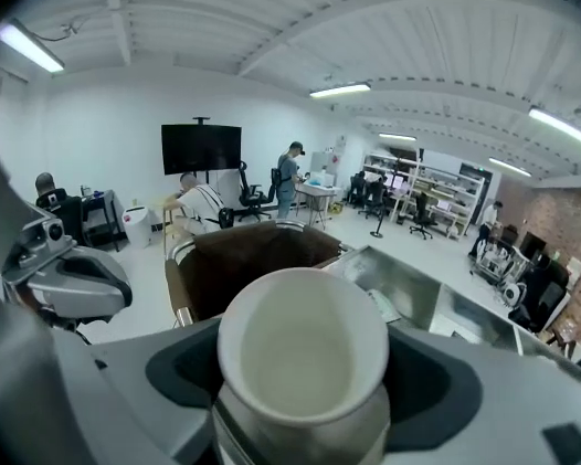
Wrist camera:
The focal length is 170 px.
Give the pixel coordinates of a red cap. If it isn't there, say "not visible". not visible
